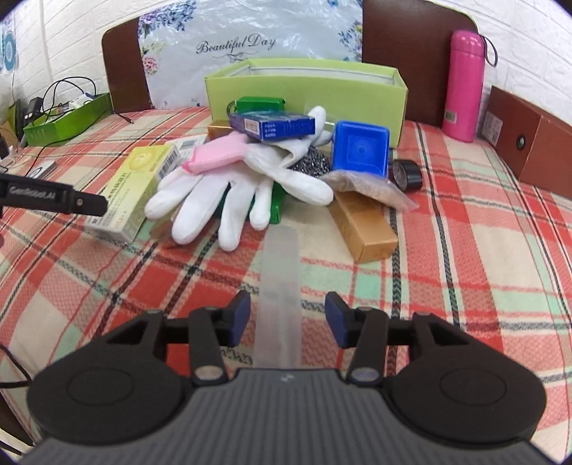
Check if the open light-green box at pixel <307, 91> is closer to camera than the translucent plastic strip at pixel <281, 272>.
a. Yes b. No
b. No
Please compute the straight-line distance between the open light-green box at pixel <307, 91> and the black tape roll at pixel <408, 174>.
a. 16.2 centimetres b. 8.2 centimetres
a. 16.2 centimetres
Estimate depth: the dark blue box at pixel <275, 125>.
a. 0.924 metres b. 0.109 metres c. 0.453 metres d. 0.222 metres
d. 0.222 metres
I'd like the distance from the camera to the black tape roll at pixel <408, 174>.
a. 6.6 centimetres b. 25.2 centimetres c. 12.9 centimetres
b. 25.2 centimetres
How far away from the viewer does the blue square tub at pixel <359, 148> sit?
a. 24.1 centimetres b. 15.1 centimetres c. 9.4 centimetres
a. 24.1 centimetres
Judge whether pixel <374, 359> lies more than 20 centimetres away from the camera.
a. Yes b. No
b. No
